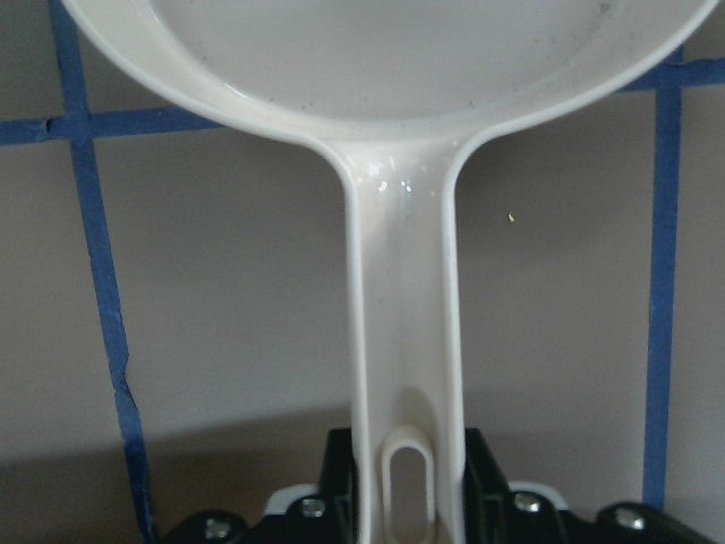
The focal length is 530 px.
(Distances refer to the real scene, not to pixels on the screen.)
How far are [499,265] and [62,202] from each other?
0.610ft

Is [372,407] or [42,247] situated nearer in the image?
[372,407]

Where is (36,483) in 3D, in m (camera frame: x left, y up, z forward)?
(0.156, -0.100, 0.249)

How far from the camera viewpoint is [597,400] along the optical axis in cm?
23.1

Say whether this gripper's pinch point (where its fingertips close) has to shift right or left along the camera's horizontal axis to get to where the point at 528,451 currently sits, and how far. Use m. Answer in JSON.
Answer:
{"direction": "right", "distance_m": 0.062}

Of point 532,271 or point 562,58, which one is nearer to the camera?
point 562,58

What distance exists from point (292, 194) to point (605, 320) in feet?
0.468

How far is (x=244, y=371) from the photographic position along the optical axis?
235mm

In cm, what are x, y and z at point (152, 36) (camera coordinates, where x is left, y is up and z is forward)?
(7.5, 8.3, 18.5)

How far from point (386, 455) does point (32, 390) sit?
0.188 meters

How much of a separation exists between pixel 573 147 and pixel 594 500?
0.158 meters

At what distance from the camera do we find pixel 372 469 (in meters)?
0.135

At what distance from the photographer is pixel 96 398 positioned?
0.240 metres

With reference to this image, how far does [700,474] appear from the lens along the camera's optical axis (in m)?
0.236

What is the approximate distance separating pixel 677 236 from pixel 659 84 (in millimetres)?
61

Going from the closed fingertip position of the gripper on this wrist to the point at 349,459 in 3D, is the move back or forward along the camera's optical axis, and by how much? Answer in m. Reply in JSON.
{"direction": "back", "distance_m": 0.027}

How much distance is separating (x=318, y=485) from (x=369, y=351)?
0.043 metres

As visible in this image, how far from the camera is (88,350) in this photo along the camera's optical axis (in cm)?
23.5

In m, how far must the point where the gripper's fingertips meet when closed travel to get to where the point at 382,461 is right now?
0.025

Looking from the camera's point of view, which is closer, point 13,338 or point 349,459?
point 349,459

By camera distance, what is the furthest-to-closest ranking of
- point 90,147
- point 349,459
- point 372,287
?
point 90,147 > point 372,287 > point 349,459

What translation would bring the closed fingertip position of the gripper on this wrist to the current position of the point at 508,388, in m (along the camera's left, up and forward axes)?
(-0.051, 0.007, 0.071)

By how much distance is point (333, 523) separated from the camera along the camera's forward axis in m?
0.107

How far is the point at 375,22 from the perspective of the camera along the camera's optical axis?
0.200 meters

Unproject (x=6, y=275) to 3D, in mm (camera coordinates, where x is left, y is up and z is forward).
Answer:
(157, -2, 230)

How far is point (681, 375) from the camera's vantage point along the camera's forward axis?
228mm

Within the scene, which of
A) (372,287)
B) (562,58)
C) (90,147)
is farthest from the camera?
(90,147)
